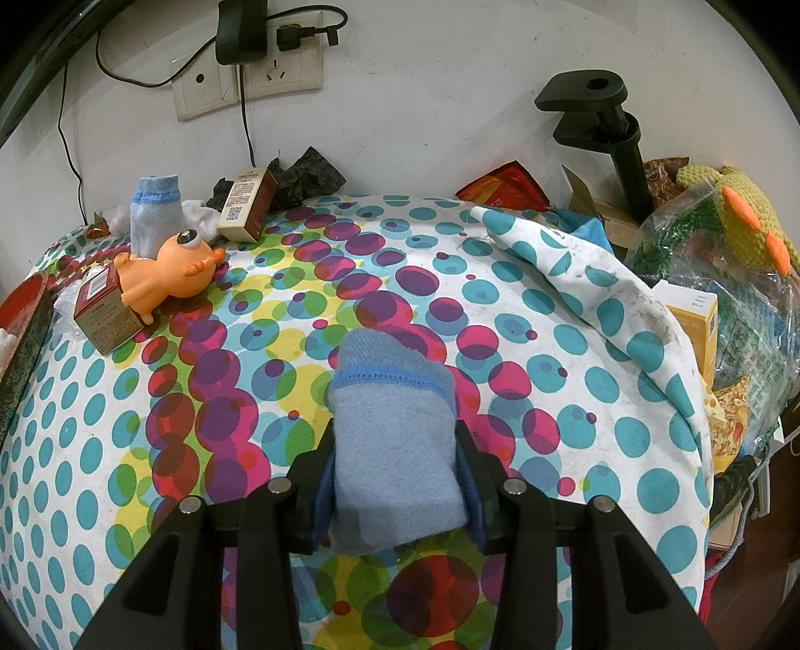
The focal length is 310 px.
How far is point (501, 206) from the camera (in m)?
0.275
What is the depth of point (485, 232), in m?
0.239
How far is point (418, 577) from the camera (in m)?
0.089
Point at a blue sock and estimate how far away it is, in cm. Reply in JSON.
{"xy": [393, 400], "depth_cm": 9.3}
